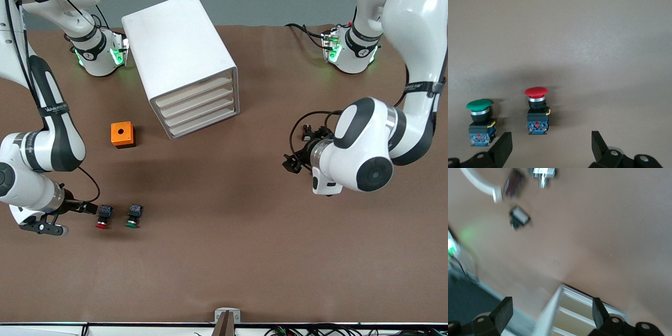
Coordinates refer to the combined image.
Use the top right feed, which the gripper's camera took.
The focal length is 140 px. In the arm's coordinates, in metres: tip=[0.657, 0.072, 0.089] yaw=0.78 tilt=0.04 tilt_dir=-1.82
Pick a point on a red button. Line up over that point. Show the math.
Red button: at (537, 111)
Where the gripper would land: (556, 109)
Offset right in the image ~ -0.030 m
Offset up in the image ~ 0.005 m
Image right, in the arm's axes = (cos(yaw), sin(yaw)) = (cos(0.78), sin(0.78)) = (0.711, 0.703)
Image up, in the arm's axes = (-sin(yaw), cos(yaw)) = (-0.703, 0.711)
Move = offset right * image right + offset up * image up = -0.030 * (0.711, 0.703) + 0.005 * (-0.703, 0.711) = (-0.025, -0.018) m
Goal = tip + move = (0.657, 0.072) + (-0.025, -0.018) = (0.632, 0.054) m
Distance to move = sqrt((-0.025)**2 + (-0.018)**2) = 0.031 m
Lined up before the move (within 0.02 m)? 0.031 >= 0.02, so no
